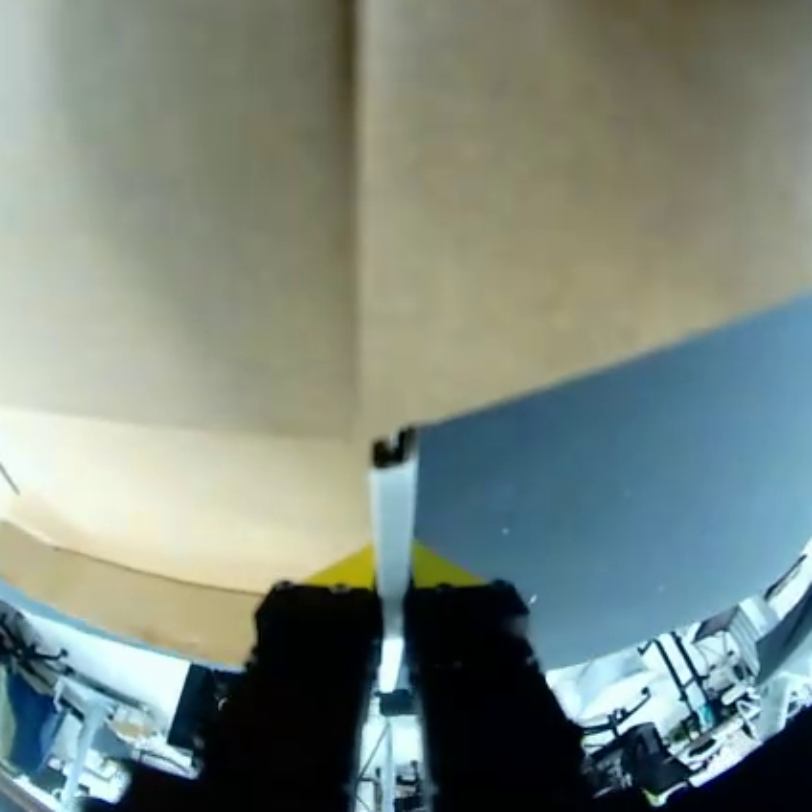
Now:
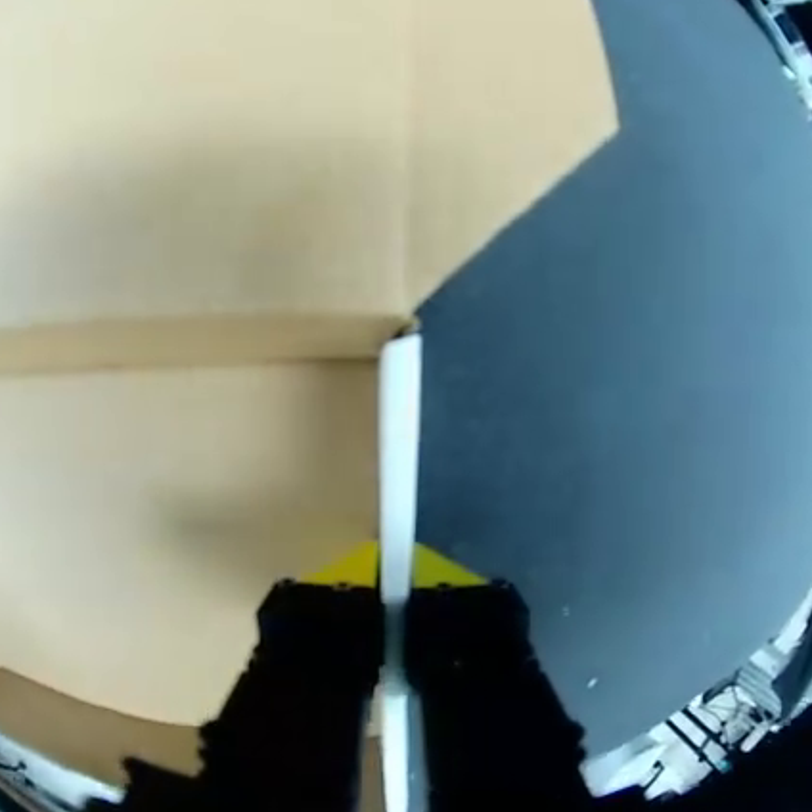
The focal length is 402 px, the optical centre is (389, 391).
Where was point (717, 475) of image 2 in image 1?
[681, 436]
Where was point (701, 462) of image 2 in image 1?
[663, 420]
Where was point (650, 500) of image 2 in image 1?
[597, 447]
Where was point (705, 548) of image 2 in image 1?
[662, 501]
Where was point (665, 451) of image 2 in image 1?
[619, 404]
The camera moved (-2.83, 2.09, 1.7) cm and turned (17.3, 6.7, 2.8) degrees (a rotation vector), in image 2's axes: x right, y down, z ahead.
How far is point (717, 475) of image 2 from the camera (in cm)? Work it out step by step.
Match in image 1: (681, 436)
Lens distortion: too large to triangulate
Depth by eye ~ 12.9 cm
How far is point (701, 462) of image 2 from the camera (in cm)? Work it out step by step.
Match in image 1: (663, 420)
Lens distortion: too large to triangulate
Depth by eye ~ 12.6 cm
